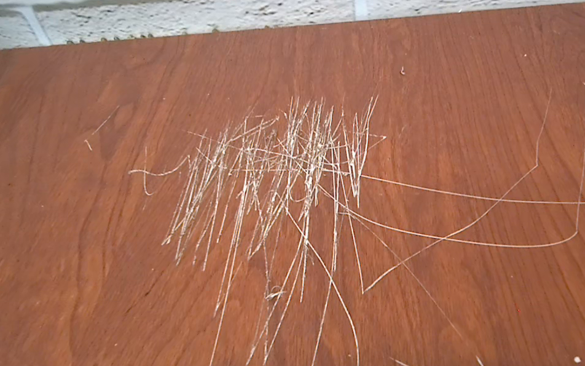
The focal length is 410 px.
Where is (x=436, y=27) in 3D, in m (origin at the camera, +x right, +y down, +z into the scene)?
(0.128, -0.124, 0.367)

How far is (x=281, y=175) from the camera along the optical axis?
0.879 feet

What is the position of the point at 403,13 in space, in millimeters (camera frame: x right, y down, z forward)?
(112, -152, 421)

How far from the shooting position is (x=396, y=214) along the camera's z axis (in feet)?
0.746

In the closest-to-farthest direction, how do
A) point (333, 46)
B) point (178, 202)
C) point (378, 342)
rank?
point (378, 342), point (178, 202), point (333, 46)

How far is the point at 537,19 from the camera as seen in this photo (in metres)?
0.348

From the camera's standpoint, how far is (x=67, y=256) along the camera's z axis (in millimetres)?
255

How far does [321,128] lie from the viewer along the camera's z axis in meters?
0.296

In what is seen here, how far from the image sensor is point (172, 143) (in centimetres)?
31.2

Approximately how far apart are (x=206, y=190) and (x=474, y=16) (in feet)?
0.905

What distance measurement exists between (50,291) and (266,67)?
214 millimetres

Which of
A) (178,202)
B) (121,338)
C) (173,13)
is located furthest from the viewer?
(173,13)

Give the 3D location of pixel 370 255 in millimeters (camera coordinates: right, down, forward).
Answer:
(41, 36, 211)

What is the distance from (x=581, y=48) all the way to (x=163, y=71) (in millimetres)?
338

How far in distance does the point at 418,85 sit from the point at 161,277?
215mm

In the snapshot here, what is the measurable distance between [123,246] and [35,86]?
0.703ft

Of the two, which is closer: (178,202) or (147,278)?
(147,278)

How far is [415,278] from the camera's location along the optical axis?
7.70 inches

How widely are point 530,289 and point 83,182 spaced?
277 mm

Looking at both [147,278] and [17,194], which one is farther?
[17,194]

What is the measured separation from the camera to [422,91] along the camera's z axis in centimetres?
30.5

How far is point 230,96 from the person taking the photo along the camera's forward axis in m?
0.342

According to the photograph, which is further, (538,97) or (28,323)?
(538,97)
